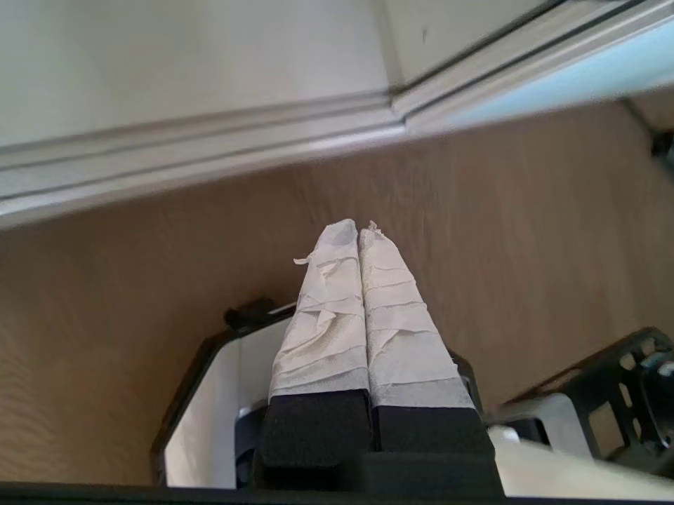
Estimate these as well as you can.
**Question:** Point [441, 153] or point [232, 185], which one's closer?
**Answer:** Point [232, 185].

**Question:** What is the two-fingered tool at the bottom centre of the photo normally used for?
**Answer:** Gripping and picking up objects

**Question:** How much farther away does point [407, 191] sit than point [278, 281]? Roughly is fine.
**Answer:** 24 cm.

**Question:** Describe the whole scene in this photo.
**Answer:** A gripper with two closed, tapered fingers wrapped in pale tape points out over a brown wood-look floor. White panels with pale trim run along the top of the view. Black and white equipment parts are visible near the bottom, on both sides of the gripper.

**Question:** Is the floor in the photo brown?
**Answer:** Yes, the floor is brown.

**Question:** Check whether the distance from the camera to the wooden floor at [71, 337] exceeds 200 cm. Return a boolean.
**Answer:** False

**Question:** Who's closer to the camera, point [130, 410] or point [359, 191]?
**Answer:** Point [130, 410].

